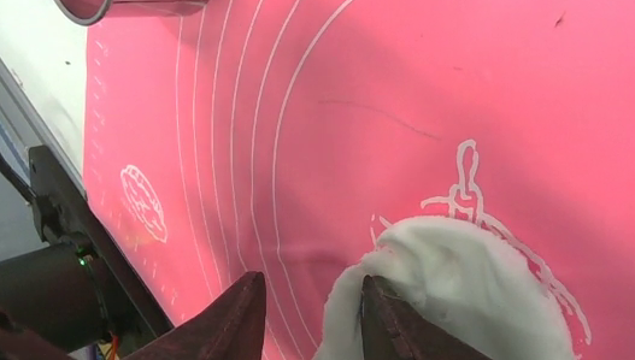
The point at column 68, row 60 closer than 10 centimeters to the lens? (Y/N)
N
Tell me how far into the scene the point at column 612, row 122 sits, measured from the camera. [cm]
~9.5 centimeters
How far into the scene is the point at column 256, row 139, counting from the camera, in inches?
~6.9 inches
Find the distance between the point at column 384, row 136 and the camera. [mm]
~136 millimeters
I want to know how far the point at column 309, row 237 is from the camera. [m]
~0.167 meters
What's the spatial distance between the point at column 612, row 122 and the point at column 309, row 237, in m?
~0.096 meters
